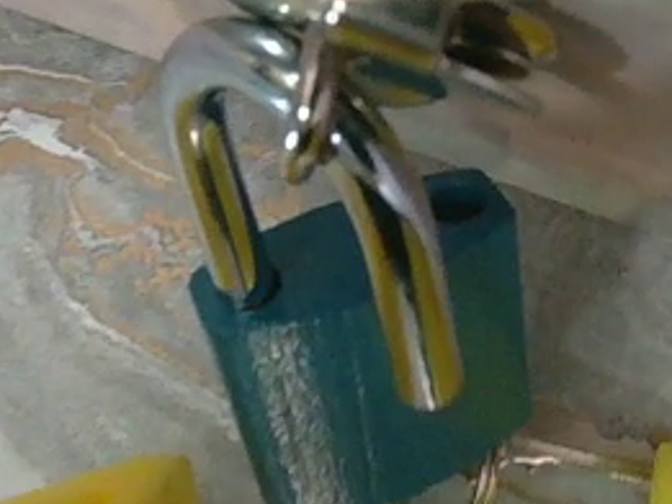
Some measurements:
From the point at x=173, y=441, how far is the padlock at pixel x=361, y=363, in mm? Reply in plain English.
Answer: The real-world distance between the point at x=173, y=441 and the padlock at pixel x=361, y=363 is approximately 28 millimetres.
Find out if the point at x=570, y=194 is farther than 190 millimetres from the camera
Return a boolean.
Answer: false
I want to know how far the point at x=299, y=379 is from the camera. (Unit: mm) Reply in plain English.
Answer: The point at x=299, y=379 appears at a camera distance of 88 millimetres.
